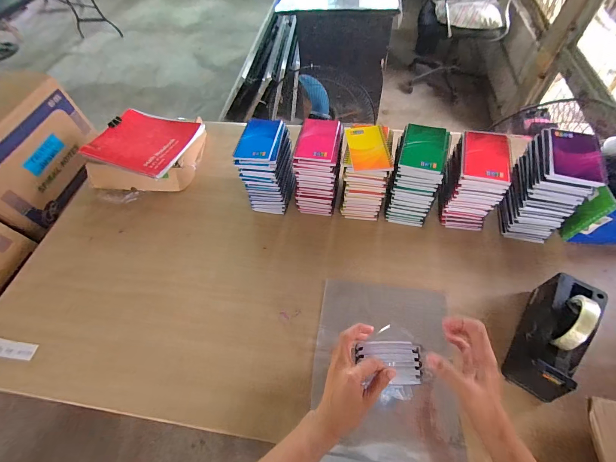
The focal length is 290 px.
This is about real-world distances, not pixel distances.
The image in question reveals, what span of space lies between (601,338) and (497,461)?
1.376 feet

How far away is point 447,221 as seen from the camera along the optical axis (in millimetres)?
705

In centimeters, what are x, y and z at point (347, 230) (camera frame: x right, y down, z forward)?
(10.0, -0.1, 72.3)

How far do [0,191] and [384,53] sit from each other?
2171 mm

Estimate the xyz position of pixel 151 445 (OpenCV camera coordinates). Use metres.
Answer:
(-0.671, 0.922, 1.244)

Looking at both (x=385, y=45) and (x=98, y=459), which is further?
(x=385, y=45)

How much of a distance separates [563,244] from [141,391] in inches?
38.91

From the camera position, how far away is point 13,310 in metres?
0.677

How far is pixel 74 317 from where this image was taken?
67.8 cm

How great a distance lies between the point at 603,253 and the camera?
0.654 metres

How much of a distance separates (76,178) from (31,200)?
16.4 cm

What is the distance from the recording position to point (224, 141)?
1003mm

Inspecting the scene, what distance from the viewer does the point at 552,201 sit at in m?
0.581

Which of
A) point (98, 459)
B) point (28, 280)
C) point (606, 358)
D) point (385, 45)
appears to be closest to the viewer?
point (606, 358)

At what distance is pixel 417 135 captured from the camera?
2.026 ft

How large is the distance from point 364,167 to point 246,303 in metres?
0.393

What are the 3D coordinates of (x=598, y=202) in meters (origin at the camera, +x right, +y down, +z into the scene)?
(0.593, -0.057, 0.591)

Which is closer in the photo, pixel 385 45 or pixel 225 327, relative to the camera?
pixel 225 327

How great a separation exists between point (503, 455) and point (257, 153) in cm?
62.6

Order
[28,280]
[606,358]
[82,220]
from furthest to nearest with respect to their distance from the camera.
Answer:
[82,220], [28,280], [606,358]

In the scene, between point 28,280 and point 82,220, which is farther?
point 82,220

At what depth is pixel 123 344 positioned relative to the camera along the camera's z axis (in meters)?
0.649

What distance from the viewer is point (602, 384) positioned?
1.724 ft
